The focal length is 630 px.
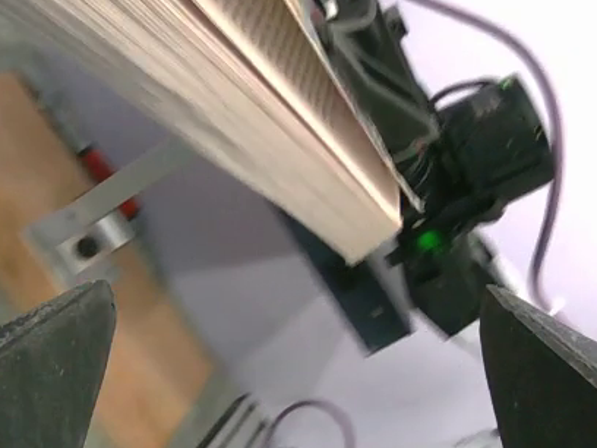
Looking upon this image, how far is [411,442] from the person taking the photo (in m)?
0.86

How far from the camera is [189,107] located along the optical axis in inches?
7.29

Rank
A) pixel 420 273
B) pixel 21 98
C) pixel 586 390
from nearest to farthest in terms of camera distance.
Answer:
pixel 586 390
pixel 420 273
pixel 21 98

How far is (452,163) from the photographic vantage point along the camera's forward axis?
1.246 feet

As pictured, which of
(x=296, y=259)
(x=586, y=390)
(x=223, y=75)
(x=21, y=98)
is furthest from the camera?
(x=296, y=259)

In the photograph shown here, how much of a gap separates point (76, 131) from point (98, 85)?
74 millimetres

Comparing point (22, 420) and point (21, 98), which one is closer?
point (22, 420)

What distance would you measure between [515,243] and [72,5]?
0.74m

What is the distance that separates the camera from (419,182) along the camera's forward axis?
381mm

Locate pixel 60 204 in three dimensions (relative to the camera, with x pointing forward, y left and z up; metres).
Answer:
(0.717, 0.266, 0.022)

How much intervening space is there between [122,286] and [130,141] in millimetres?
214

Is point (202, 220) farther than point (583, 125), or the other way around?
point (202, 220)

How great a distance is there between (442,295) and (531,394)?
0.30 meters

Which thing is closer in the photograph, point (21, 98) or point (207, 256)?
point (21, 98)

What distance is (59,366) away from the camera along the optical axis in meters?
0.12

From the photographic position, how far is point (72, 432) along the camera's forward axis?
0.419ft

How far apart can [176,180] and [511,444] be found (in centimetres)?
76.1

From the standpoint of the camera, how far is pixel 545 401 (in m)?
0.10

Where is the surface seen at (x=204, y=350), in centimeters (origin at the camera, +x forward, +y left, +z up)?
(84.2, 12.4, -16.7)

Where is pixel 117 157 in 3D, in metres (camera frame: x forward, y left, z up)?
(0.854, 0.241, 0.089)

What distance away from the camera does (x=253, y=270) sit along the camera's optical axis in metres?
0.85

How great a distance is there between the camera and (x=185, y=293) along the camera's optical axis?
2.882 feet

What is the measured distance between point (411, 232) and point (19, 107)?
0.53 meters
